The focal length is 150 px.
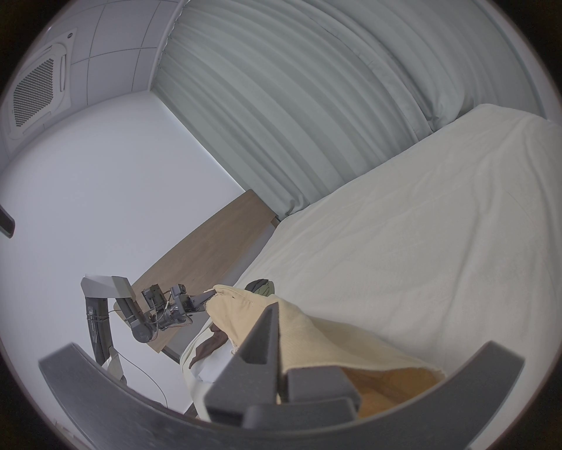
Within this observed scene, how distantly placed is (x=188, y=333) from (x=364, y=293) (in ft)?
3.329

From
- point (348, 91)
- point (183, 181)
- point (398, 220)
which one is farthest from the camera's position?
point (183, 181)

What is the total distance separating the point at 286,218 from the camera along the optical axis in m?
1.508

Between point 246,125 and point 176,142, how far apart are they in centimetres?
78.3

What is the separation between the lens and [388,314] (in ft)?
0.745

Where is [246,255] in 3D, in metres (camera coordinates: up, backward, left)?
(-0.246, -1.215, 0.285)

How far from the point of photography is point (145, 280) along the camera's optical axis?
0.711 m

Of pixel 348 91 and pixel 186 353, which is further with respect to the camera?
pixel 348 91

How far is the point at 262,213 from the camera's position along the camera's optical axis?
1493mm

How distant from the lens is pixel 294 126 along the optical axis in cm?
101.0

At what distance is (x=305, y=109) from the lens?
895 mm

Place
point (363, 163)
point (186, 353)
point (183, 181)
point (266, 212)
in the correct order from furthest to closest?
point (266, 212) > point (183, 181) > point (363, 163) > point (186, 353)

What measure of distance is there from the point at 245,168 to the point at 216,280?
1017mm

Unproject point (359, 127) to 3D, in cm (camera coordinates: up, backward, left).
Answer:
(63.9, -82.1, -51.4)

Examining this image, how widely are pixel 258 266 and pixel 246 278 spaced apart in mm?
114

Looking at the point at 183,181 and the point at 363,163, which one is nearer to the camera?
the point at 363,163

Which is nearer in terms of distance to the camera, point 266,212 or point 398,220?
point 398,220

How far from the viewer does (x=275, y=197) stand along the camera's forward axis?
1.433m

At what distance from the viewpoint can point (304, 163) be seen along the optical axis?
115.5cm

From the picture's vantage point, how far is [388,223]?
425 millimetres

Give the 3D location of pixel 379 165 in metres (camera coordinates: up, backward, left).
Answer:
(0.400, -0.869, -0.666)

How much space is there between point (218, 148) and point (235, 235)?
0.896 m

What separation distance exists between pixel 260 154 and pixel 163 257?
3.662ft
